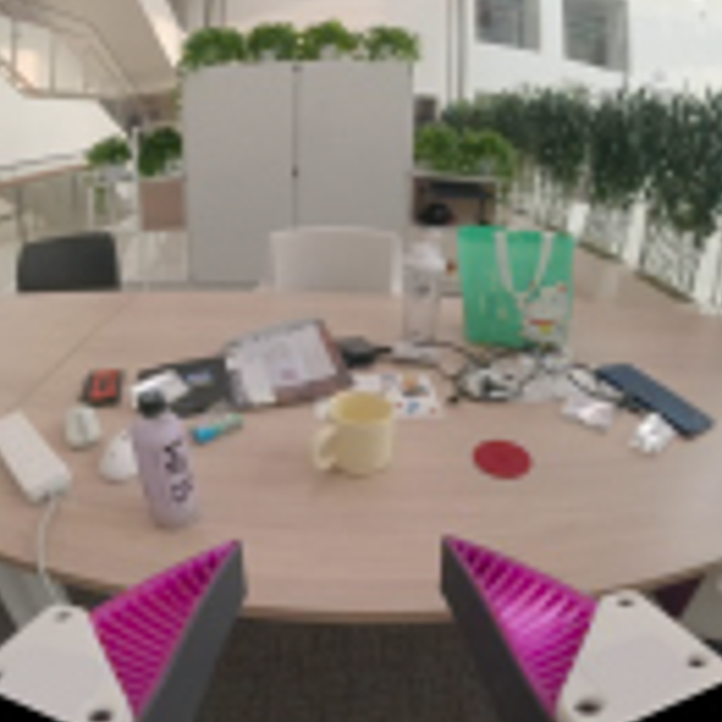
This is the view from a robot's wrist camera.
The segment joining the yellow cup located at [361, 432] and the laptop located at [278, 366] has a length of 1.1 ft.
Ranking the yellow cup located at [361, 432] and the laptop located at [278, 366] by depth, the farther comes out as the laptop.
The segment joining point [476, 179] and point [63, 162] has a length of 13.8 ft.
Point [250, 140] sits 9.7 ft from the camera.
